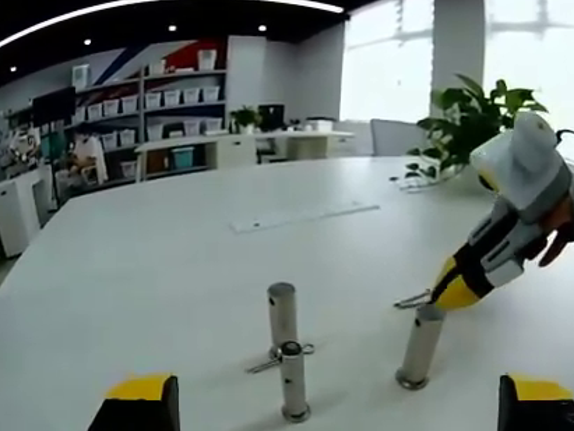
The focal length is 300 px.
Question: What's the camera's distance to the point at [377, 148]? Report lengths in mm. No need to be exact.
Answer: 1627 millimetres.

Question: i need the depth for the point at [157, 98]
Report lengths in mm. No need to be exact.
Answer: 4380 millimetres.

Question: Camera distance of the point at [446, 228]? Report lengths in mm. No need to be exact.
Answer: 476 millimetres.

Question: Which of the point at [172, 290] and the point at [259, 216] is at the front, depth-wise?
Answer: The point at [172, 290].

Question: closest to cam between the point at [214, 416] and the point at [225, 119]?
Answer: The point at [214, 416].

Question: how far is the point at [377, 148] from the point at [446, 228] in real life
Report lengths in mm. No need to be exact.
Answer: 1245 millimetres.

